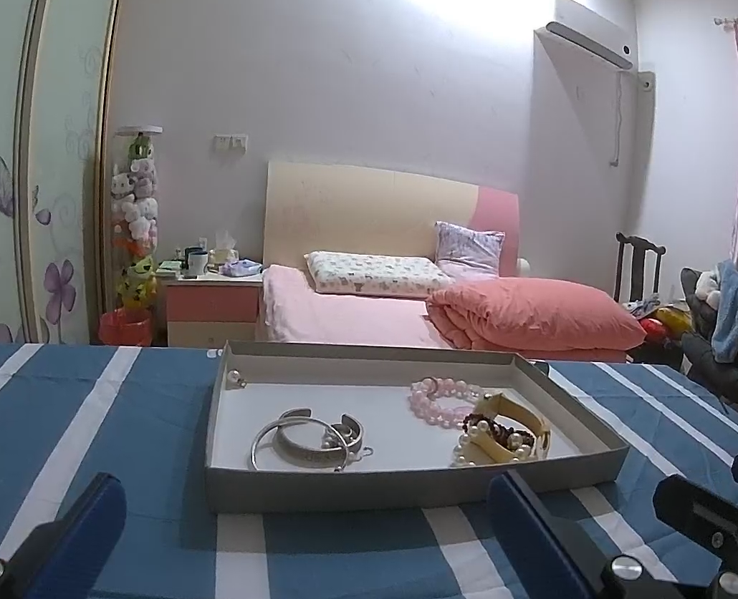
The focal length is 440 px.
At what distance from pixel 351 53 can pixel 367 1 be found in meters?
0.36

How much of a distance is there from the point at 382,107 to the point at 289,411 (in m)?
2.20

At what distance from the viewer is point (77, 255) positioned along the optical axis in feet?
5.52

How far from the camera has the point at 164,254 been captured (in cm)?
210.9

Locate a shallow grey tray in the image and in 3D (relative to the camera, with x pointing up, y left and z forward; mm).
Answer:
(410, 479), at (-107, -27, 249)

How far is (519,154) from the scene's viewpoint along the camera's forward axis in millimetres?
2514

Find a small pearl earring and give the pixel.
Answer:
(236, 378)

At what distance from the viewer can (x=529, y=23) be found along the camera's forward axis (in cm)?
231.5

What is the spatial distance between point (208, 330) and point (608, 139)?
2.90 m

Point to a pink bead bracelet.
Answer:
(433,392)

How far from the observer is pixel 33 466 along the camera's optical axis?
0.732ft

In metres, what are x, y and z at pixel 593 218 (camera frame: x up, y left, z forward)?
(0.601, -1.582, 2.775)

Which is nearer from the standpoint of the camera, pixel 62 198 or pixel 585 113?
pixel 62 198

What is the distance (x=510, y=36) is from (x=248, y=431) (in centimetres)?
284.8

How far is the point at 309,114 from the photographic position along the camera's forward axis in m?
2.15

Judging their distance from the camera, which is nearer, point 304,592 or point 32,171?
point 304,592

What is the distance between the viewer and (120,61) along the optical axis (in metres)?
1.78

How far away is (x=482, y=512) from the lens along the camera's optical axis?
265 mm

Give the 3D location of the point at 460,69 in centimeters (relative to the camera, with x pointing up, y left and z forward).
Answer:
(135.2, -56.6, 229.0)

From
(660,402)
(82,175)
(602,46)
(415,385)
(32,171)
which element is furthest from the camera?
(602,46)
